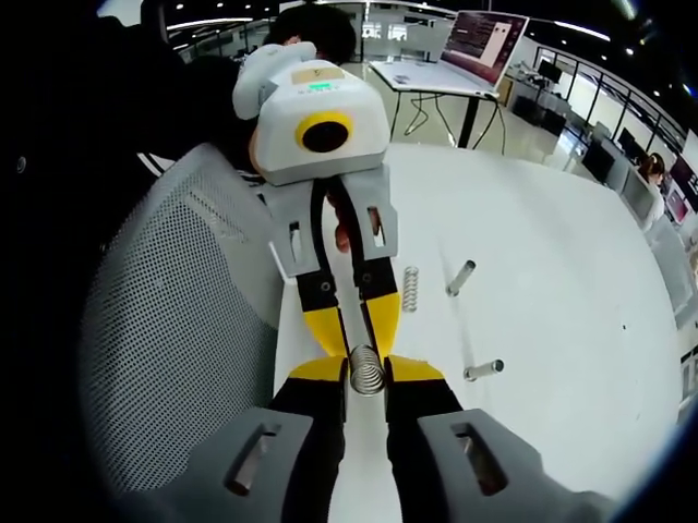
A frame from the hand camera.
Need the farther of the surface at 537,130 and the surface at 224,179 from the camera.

the surface at 537,130

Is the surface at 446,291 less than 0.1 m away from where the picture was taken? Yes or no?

no

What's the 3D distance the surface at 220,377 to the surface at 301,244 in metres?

about 0.164 m

